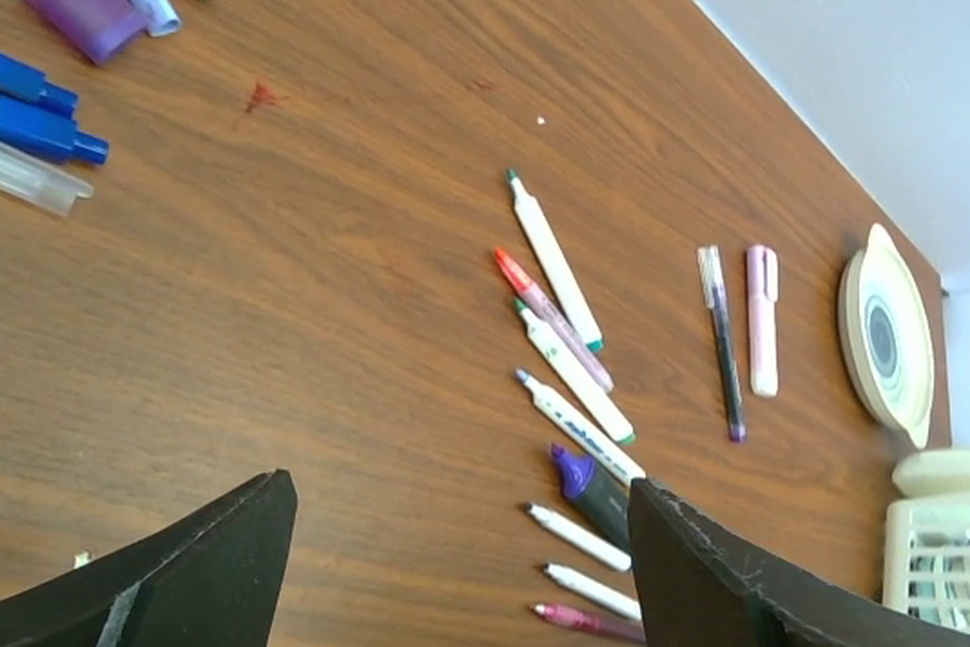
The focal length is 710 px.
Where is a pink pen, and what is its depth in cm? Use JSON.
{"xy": [762, 258], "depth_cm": 54.8}
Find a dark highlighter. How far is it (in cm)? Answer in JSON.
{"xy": [591, 492], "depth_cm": 37.2}
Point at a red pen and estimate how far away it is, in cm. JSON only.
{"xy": [519, 280], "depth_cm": 37.1}
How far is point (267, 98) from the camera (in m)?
0.296
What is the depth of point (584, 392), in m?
0.392
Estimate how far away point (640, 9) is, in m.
0.508
